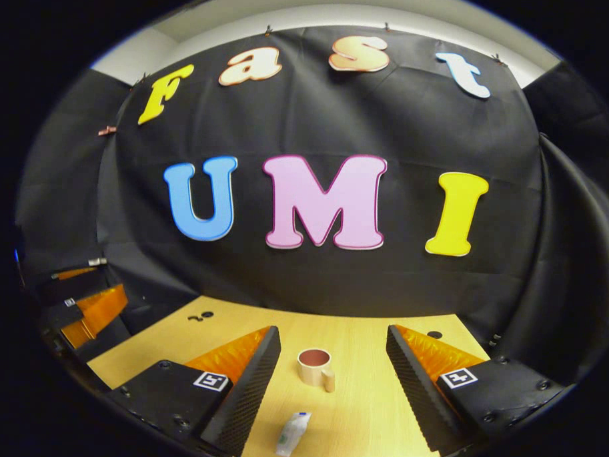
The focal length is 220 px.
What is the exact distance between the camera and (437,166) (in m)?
0.507

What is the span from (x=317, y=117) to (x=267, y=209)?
0.346m

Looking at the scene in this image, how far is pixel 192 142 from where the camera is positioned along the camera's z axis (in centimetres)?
63.2

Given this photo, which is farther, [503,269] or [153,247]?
[153,247]

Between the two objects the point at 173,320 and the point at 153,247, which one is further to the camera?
the point at 153,247

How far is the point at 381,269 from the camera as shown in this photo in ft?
2.028

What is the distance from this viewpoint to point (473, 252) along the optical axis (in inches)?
20.76

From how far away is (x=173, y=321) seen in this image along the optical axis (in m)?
0.675

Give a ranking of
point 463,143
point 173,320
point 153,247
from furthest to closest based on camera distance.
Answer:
point 153,247 → point 173,320 → point 463,143

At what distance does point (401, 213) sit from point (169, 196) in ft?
2.644

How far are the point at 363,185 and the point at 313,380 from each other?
0.581 metres

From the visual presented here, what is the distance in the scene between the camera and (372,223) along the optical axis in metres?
0.587

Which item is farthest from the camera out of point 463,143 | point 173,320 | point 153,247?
point 153,247

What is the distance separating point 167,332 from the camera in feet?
1.953

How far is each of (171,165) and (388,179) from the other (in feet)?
2.466

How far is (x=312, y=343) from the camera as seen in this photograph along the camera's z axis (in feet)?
1.873

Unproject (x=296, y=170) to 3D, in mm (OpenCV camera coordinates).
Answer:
(-25, -188, 596)

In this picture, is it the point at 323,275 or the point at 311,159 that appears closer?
the point at 311,159

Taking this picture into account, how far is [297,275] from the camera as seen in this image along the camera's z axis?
2.258 ft

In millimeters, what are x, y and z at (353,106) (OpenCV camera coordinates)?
(132, -408, 525)

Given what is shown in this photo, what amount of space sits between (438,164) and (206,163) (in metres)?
0.725

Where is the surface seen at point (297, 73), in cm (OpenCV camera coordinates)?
(-4.2, -56.9, 52.8)

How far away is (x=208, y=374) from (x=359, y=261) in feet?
1.944
